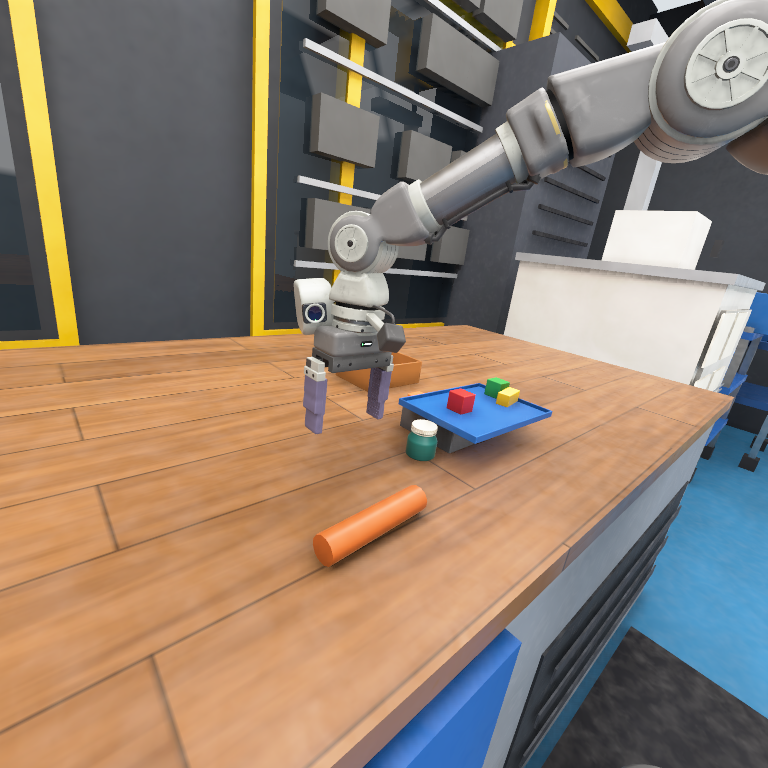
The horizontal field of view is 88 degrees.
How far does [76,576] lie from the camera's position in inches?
14.97

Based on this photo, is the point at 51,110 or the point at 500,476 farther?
the point at 51,110

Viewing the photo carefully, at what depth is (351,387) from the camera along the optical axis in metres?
0.975

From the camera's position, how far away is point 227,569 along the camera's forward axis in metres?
0.409

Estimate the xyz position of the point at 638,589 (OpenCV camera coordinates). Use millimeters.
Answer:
(853, 689, 1321)

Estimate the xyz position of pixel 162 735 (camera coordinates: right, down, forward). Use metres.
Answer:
(-0.152, 0.242, 0.271)

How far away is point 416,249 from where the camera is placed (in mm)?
2531

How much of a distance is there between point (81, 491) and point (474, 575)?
492 mm

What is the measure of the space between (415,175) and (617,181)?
3.052 meters

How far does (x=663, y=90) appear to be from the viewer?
313mm

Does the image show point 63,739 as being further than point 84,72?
No

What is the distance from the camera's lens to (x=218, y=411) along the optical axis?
75.9 cm

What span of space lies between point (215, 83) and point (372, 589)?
2101 millimetres

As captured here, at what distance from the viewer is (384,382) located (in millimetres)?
555

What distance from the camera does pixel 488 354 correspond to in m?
1.505

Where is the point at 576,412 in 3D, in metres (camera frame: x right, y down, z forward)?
(0.488, 0.072, 0.998)

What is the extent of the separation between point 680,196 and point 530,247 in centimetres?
230.5

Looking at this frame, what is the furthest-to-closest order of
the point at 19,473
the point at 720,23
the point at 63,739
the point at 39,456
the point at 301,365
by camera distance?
the point at 301,365 → the point at 39,456 → the point at 19,473 → the point at 720,23 → the point at 63,739

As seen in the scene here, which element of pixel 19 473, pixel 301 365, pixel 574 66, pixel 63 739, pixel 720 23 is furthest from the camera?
pixel 574 66

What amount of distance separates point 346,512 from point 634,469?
56.1 cm

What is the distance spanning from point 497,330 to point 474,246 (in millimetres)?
621

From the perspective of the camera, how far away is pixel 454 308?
2998mm

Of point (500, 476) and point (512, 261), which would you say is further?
point (512, 261)
